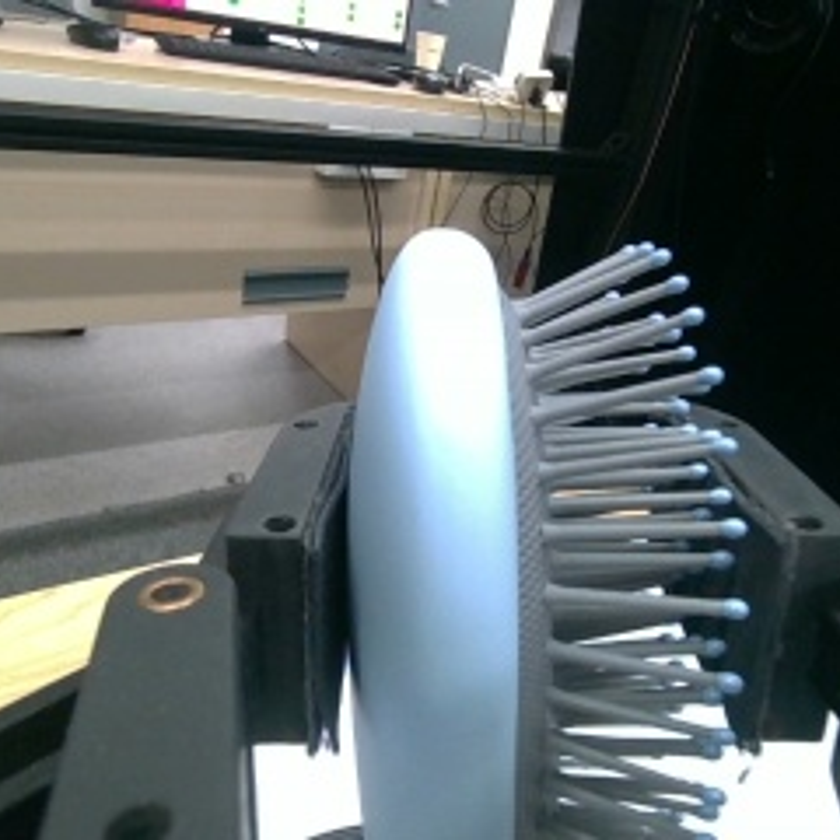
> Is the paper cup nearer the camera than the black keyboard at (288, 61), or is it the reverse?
The black keyboard
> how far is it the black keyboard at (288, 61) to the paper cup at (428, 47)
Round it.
22 inches
